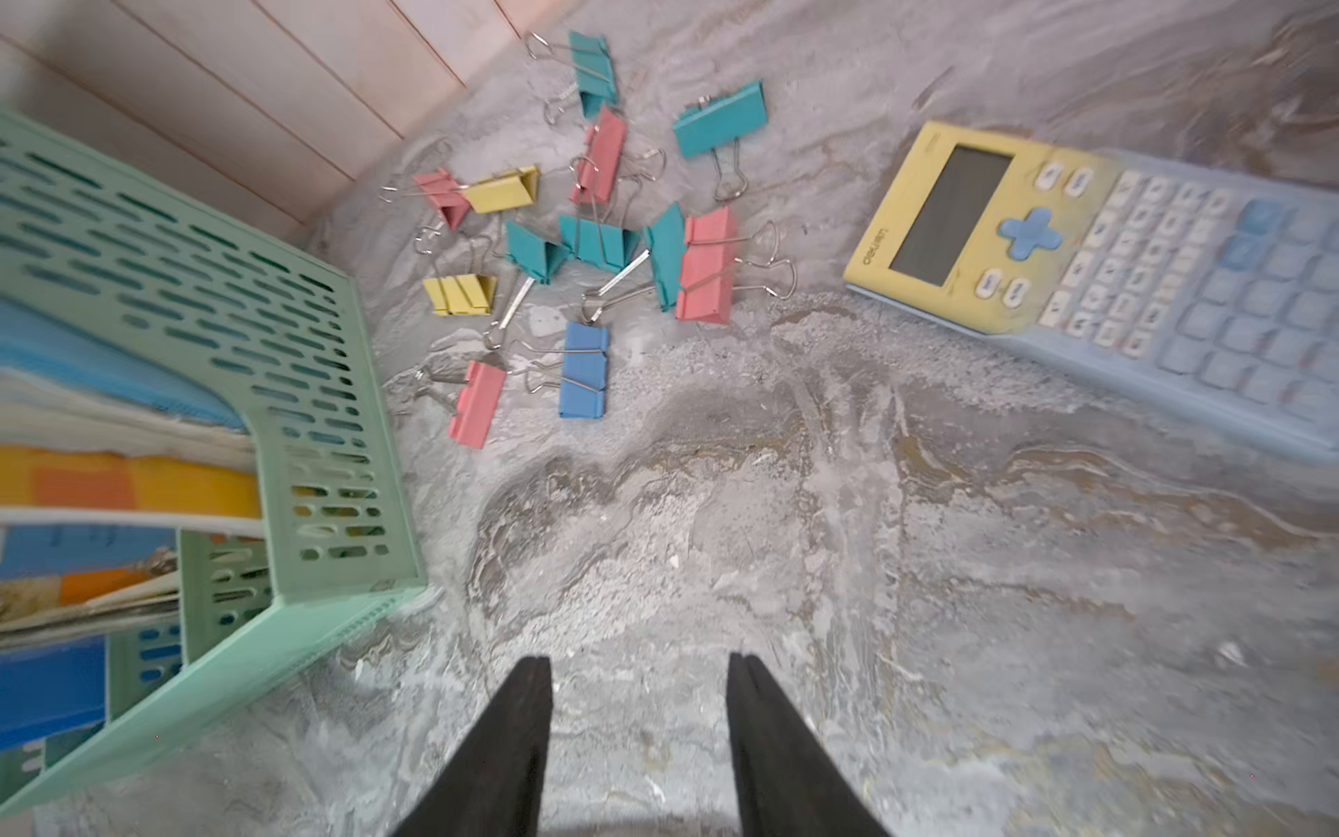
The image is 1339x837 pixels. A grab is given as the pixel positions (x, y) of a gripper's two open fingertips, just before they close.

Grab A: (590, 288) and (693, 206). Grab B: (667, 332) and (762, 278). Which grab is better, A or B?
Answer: B

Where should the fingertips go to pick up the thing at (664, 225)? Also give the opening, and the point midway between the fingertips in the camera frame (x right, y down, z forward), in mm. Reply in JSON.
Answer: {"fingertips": [[642, 310], [755, 218]], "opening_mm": 77, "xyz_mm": [30, -77, 264]}

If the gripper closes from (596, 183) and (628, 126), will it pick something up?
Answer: No

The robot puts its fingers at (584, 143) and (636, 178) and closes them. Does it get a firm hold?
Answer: Yes

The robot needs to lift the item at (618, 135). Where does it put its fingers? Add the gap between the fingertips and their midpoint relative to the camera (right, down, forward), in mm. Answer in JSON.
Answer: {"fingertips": [[567, 159], [642, 179]], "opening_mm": 65, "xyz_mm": [-27, -151, 311]}

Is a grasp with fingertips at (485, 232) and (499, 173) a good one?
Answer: Yes

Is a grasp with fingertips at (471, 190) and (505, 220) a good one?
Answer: No

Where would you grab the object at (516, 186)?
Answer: [[468, 216], [544, 186]]

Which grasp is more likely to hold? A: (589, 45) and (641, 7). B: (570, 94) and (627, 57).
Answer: B

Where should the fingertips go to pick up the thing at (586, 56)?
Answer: [[572, 91], [625, 57]]

